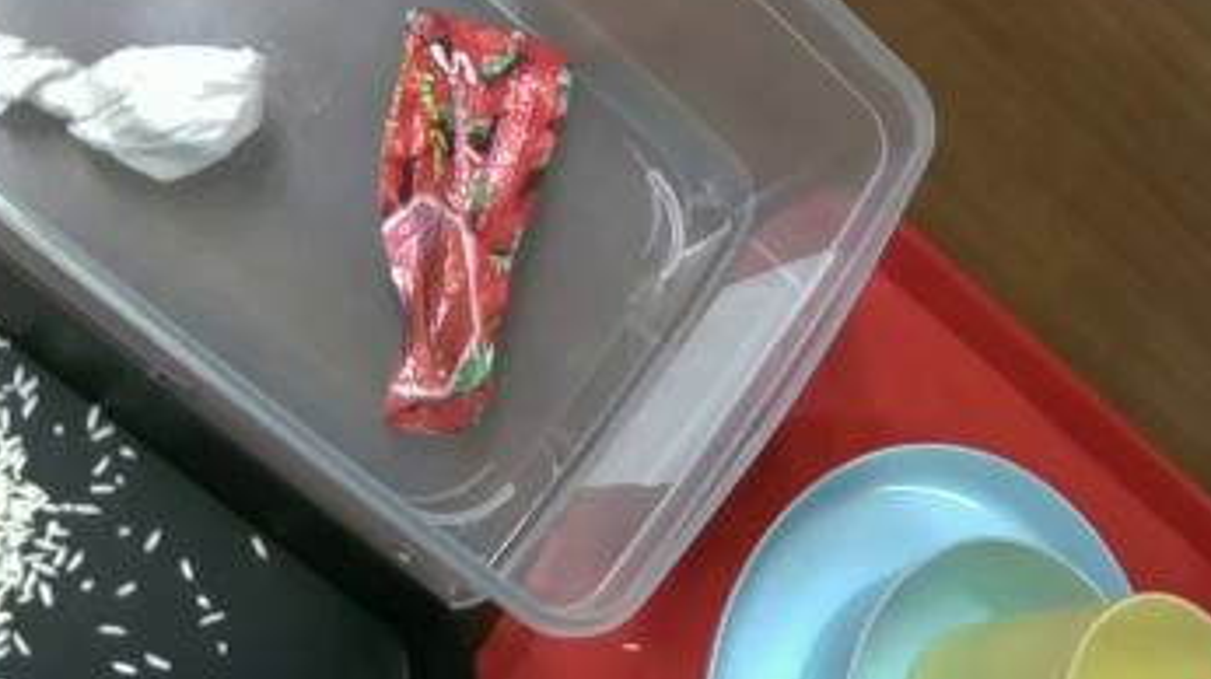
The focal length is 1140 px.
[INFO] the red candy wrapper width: 1.6 inches
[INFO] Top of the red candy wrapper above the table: 1.3 inches
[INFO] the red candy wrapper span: 5.2 inches
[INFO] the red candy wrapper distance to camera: 14.1 inches
